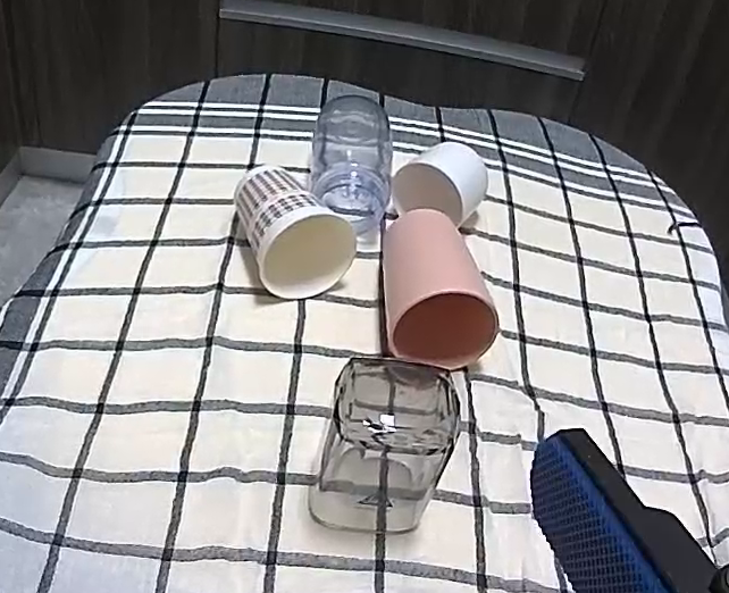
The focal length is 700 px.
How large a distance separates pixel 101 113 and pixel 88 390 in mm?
876

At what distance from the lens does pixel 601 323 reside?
54.9 cm

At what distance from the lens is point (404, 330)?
475 mm

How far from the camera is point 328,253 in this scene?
0.50 m

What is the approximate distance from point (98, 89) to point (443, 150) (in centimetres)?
79.3

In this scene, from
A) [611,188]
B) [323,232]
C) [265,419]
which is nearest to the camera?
[265,419]

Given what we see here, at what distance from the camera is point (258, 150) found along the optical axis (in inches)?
25.09

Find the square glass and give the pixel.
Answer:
(383, 448)

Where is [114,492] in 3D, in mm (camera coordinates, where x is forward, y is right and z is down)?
(367, -138, 114)

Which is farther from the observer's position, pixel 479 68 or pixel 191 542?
pixel 479 68

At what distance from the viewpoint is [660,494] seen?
439 millimetres

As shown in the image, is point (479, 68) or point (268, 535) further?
point (479, 68)

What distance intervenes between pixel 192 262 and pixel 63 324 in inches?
4.42

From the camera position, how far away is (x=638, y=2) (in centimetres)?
95.1

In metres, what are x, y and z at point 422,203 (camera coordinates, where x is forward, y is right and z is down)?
(0.572, 0.049, -0.075)

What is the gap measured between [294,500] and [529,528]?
0.14m

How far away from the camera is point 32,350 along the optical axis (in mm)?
428

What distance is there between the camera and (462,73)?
41.89 inches
